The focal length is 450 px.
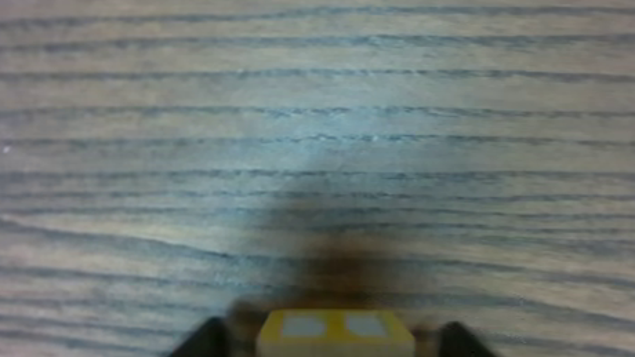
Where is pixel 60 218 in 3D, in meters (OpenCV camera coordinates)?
(-0.064, 0.010, 0.114)

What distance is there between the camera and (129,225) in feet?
0.375

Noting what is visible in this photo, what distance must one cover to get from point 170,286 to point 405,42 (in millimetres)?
87

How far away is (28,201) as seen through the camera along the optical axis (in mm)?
115

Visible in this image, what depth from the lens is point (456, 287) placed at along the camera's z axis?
11.2 centimetres

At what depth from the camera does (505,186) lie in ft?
0.375

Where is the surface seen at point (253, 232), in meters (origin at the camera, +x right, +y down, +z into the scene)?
(-0.016, 0.014, 0.114)

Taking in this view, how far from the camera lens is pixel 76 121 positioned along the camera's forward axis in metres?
0.117

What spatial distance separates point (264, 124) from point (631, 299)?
0.106 meters

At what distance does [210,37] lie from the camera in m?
0.119

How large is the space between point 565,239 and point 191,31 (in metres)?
0.112

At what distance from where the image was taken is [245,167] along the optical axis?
0.115m

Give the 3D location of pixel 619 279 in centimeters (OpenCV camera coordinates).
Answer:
(7.9, 2.6, 11.2)

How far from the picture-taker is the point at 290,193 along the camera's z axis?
0.115m

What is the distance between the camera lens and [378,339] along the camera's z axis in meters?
0.082

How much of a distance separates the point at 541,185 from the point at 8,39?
0.144m

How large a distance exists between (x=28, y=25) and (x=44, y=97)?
20mm
